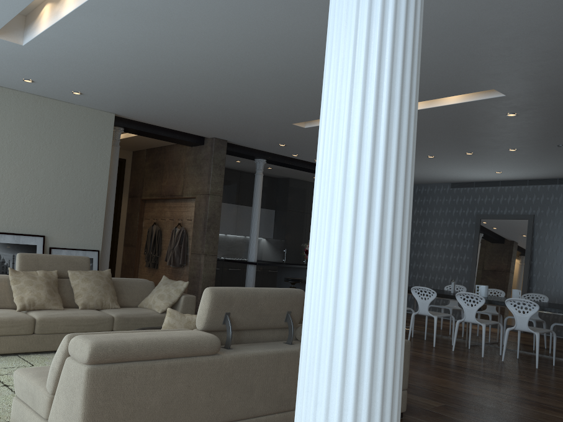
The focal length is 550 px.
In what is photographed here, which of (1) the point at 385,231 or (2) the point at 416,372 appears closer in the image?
(1) the point at 385,231

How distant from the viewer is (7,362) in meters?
4.80

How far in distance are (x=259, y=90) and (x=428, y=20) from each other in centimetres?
257

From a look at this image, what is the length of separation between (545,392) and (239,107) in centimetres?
475

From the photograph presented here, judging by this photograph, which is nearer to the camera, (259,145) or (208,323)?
(208,323)

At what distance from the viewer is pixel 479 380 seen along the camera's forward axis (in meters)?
5.77

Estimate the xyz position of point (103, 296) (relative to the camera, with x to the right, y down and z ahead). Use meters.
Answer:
(-1.96, 0.95, 6.05)

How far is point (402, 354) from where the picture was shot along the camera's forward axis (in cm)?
92

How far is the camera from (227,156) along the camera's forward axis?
1113 cm

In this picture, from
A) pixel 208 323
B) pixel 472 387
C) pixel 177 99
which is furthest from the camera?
pixel 177 99

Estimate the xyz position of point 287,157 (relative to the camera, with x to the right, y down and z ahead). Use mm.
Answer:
(121, -1038, 10777)

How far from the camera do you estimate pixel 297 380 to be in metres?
3.40

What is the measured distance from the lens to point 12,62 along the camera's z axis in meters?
6.01

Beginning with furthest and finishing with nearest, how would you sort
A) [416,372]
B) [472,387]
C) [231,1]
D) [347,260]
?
[416,372]
[472,387]
[231,1]
[347,260]

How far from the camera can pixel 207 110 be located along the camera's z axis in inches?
292

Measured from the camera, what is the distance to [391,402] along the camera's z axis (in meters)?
0.88

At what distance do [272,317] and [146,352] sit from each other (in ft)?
3.31

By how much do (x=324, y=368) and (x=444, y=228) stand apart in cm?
1193

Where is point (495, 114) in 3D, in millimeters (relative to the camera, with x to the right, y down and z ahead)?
(2527, -1142, 6542)

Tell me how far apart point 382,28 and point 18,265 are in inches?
227

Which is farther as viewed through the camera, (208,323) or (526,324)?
(526,324)

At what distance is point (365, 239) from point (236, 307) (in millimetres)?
2516

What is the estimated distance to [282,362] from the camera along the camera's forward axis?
3315 mm
